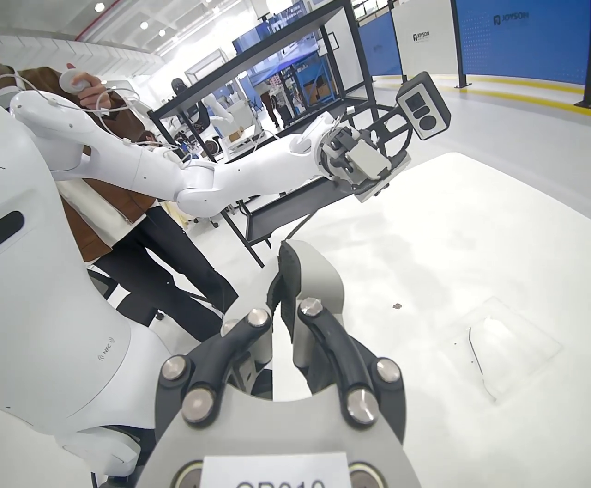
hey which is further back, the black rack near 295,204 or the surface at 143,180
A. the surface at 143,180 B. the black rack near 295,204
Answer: B. the black rack near 295,204
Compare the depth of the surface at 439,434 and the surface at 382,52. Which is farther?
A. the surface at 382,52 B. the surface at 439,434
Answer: A. the surface at 382,52
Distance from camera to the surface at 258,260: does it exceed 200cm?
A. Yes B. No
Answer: B. No
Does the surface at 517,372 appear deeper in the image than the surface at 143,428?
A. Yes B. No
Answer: B. No
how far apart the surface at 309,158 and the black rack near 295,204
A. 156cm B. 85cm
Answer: B. 85cm
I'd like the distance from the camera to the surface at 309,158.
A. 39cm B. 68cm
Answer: A. 39cm
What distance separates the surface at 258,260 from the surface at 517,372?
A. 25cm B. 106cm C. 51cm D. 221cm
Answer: B. 106cm
